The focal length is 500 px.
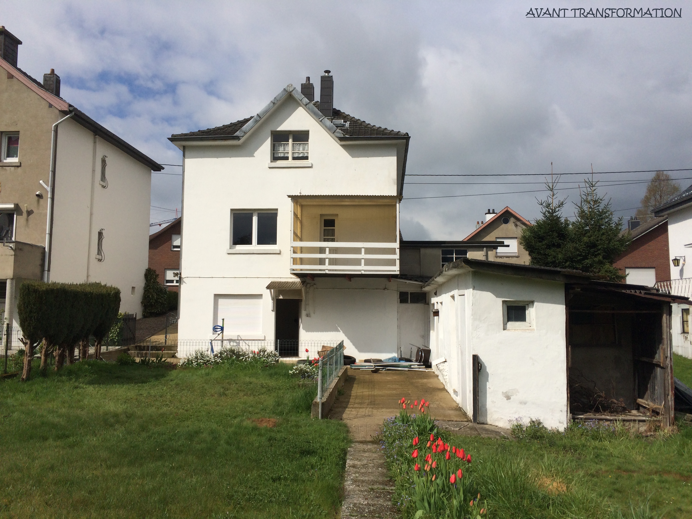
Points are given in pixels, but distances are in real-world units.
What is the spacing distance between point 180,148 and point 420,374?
11689 mm

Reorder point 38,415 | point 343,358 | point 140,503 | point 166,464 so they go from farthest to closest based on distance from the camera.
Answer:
point 343,358 > point 38,415 > point 166,464 > point 140,503

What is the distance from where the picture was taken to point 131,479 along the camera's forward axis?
6004 millimetres

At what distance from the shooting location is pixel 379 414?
10.2 meters

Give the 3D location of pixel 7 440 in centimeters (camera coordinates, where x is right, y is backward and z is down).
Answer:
(-504, -745, 270)

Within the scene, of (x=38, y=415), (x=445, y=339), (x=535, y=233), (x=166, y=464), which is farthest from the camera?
(x=535, y=233)

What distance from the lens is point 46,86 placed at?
21375mm

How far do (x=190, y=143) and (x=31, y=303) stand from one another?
8433 mm

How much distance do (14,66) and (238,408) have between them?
60.5ft

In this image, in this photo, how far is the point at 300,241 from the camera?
1758 cm

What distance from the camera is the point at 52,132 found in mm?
18344

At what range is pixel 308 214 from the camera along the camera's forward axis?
1844 centimetres

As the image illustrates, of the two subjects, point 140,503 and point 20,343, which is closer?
point 140,503

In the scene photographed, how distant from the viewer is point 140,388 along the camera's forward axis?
38.9ft

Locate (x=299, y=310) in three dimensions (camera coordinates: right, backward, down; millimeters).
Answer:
(-1770, -18875, 1914)

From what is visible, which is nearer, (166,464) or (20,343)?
(166,464)

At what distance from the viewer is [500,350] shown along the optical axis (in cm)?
982

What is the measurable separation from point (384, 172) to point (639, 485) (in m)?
12.9

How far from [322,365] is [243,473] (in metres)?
4.22

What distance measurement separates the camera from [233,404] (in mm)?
10578

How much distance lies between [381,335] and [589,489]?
1191 centimetres

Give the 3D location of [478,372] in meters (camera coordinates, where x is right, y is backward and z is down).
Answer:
(2.56, -9.66, 2.18)

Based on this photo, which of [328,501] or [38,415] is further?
[38,415]
